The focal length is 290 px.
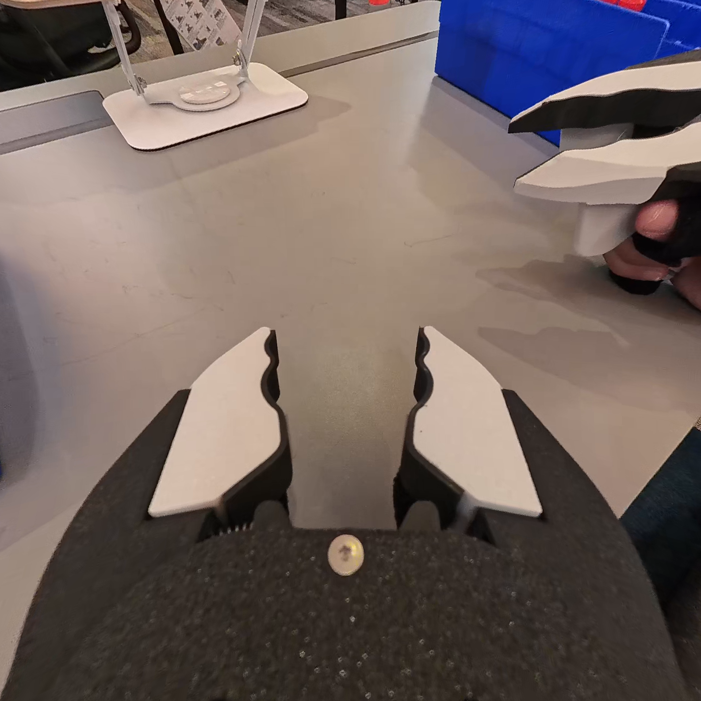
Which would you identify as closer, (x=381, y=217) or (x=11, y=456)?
(x=11, y=456)

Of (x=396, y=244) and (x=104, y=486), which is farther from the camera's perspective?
(x=396, y=244)

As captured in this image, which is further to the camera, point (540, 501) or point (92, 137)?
point (92, 137)

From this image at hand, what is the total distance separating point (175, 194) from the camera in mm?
283

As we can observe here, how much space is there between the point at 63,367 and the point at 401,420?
21.8 centimetres

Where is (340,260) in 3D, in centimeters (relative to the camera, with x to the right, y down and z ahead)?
(-0.8, -7.3, 23.9)

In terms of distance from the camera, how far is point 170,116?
1.167 feet

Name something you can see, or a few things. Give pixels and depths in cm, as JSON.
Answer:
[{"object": "grey table", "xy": [341, 227], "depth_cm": 26.0}, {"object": "bin", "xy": [531, 57], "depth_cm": 30.7}]

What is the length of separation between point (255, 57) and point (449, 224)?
1.529 ft

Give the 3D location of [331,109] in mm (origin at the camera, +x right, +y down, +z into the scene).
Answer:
(-24, -306, 373)

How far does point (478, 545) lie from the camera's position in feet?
0.164

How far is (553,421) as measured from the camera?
0.567 feet

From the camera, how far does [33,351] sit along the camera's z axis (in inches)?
7.73

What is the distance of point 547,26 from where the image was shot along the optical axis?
283 millimetres

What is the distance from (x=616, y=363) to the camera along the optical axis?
19.2 centimetres

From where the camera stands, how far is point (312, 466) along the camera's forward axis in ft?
0.527

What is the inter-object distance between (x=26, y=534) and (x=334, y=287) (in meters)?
0.217

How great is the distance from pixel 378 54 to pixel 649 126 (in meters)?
0.479
